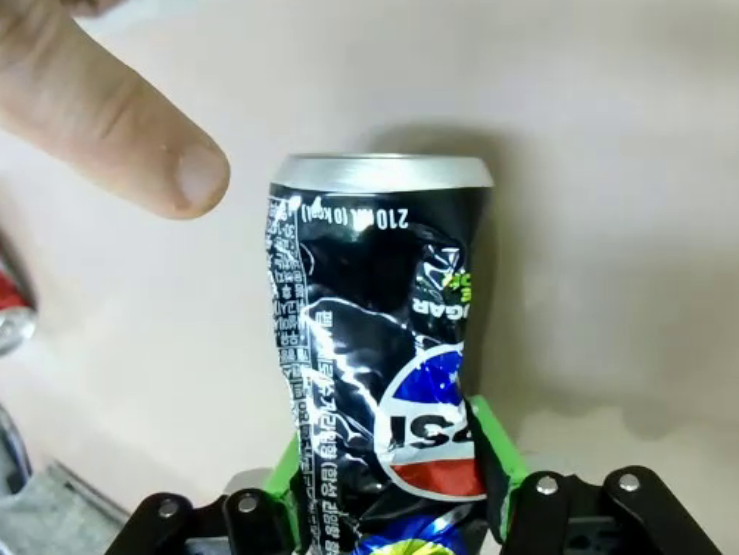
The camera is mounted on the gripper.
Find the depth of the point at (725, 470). about 4.6 in
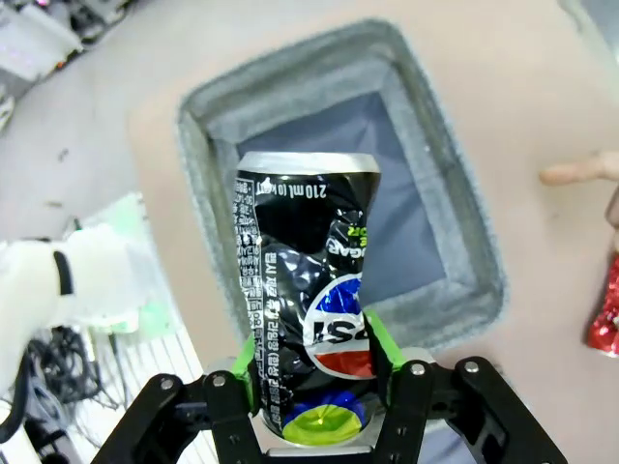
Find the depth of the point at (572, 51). about 12.3 in
